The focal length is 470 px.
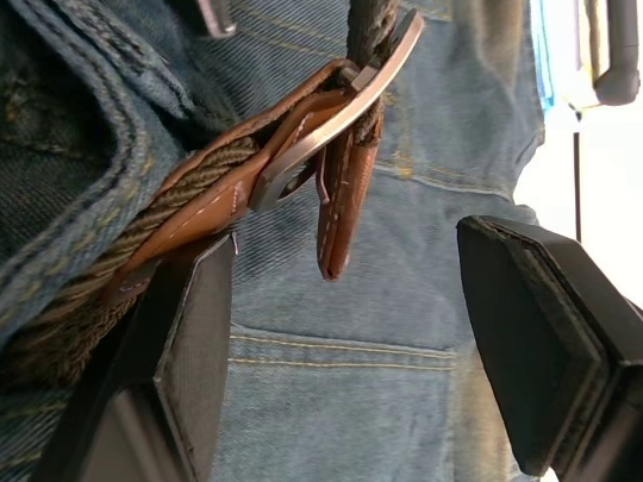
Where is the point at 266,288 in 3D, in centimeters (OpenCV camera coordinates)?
(-1.7, 1.5, 14.7)

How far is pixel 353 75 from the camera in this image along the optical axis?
93 millimetres

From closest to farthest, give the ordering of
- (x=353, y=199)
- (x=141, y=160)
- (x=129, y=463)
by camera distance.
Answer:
(x=129, y=463) → (x=141, y=160) → (x=353, y=199)

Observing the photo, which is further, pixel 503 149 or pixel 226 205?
pixel 503 149

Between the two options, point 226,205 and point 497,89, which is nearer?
point 226,205

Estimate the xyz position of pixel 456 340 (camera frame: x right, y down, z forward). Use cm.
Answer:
(6.8, 5.0, 23.6)

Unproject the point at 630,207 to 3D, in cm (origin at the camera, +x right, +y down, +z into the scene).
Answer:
(37.8, -4.1, 56.7)

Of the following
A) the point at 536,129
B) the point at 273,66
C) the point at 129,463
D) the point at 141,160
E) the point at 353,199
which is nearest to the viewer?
the point at 129,463

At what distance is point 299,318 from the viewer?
15.9cm

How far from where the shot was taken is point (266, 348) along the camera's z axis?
14.8 cm

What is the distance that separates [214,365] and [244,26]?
10.5cm

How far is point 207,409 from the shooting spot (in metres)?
0.075

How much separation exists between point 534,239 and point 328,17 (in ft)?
0.416

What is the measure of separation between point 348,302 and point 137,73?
0.375ft

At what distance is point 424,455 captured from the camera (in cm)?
21.1

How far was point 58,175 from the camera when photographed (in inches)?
3.45

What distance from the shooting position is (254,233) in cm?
13.9

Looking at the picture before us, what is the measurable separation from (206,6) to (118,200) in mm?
48

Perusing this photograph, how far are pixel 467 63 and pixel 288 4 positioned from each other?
5.93 inches

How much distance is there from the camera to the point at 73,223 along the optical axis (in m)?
0.073

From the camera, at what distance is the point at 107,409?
0.056 m

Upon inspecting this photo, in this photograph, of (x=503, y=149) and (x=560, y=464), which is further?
(x=503, y=149)

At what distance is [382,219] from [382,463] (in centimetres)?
9.9
